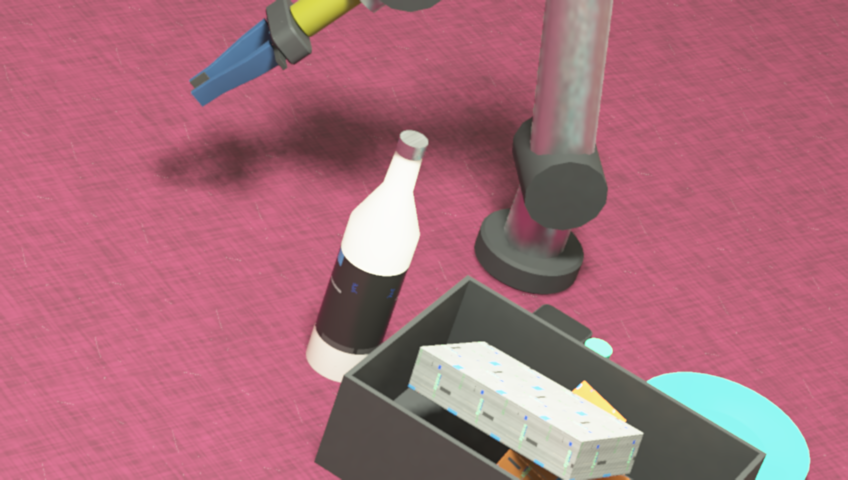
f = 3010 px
depth to the bottle located at (369, 267) = 3.16 m
range the point at (536, 341) to the box located at (525, 411) = 0.21 m
estimated depth of the point at (536, 341) = 3.25 m
the point at (615, 400) observed depth = 3.22 m
estimated depth of the point at (749, 456) = 3.16 m
estimated depth of the box located at (525, 411) = 3.05 m
the bottle located at (369, 267) / the point at (615, 400) distance = 0.30 m
